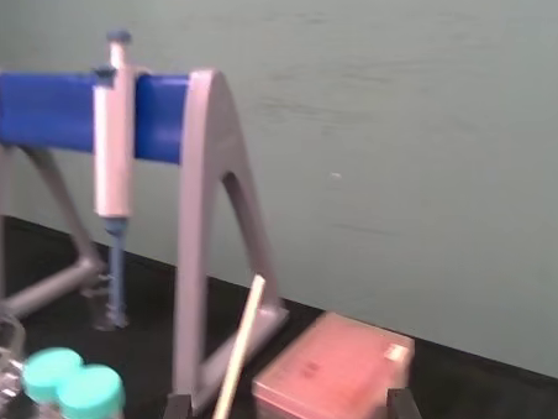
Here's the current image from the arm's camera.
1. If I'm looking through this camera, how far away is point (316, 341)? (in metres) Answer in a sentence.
Measured from the camera, point (316, 341) is 0.408 m away.
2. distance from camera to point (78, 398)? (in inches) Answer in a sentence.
Point (78, 398) has a depth from the camera of 10.2 in.
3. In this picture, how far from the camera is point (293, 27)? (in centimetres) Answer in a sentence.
From where the picture was taken, point (293, 27) is about 74.8 cm away.
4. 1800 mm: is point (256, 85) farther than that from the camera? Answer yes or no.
No.
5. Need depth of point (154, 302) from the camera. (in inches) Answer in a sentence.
Point (154, 302) has a depth from the camera of 22.8 in.
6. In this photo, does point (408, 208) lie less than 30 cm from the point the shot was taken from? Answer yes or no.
No.
